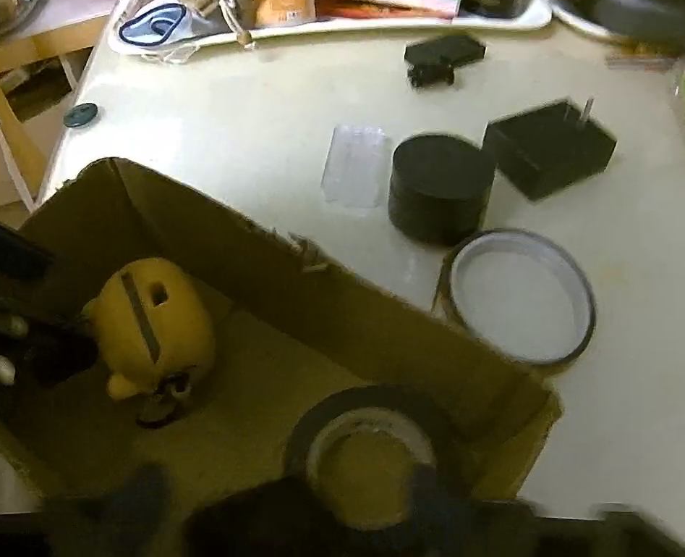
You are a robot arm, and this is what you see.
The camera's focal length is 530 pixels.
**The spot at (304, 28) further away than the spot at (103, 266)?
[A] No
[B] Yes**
B

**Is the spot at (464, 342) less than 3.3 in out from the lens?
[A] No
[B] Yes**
A

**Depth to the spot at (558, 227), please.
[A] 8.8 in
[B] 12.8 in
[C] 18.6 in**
B

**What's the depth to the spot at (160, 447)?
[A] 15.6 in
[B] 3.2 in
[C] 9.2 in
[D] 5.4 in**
C

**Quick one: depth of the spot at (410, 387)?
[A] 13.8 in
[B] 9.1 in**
B

